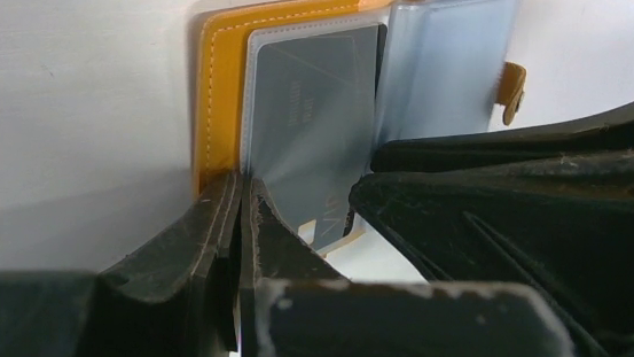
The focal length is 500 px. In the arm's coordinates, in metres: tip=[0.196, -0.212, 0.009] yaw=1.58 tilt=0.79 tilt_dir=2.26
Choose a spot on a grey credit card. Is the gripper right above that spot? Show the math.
Grey credit card: pixel (313, 80)
Where the gripper would land: (230, 176)
Gap right in the picture ~ 0.026 m
Gap up in the picture ~ 0.027 m
Picture right, in the arm's axes = (cos(yaw), sin(yaw)) = (cos(1.58), sin(1.58)) = (-0.009, 1.000)
Picture up, in the arm's axes = (-sin(yaw), cos(yaw)) = (-1.000, -0.009)
Move = gap right * picture right + gap up * picture up = 0.026 * (-0.009, 1.000) + 0.027 * (-1.000, -0.009) = (-0.027, 0.026) m
Target = tip + move = (0.196, -0.212) + (-0.027, 0.026) = (0.169, -0.186) m
Length of the move = sqrt((-0.027)**2 + 0.026**2) = 0.037 m
Lined up (within 0.02 m)? 0.037 >= 0.02, so no
